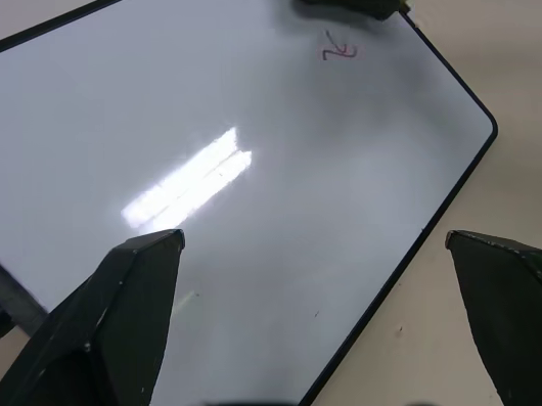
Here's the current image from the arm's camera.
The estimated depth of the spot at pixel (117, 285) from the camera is 68 millimeters.
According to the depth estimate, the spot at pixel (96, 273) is 71 millimeters from the camera.
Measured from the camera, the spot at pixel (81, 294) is 67 millimeters away.
